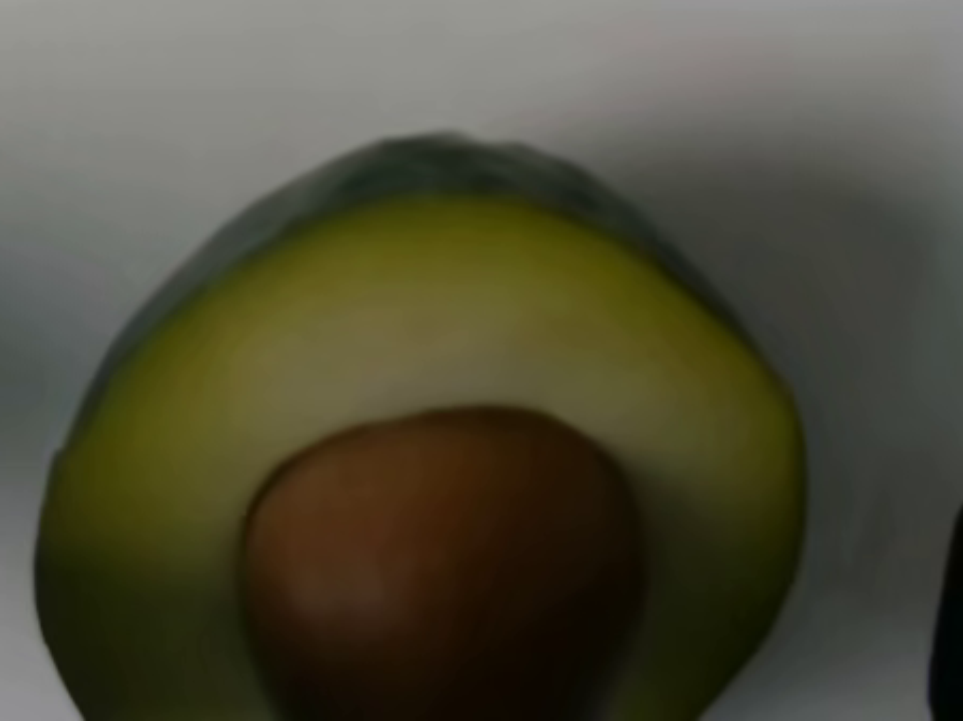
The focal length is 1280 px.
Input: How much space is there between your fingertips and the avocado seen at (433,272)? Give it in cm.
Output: 2.9 cm.
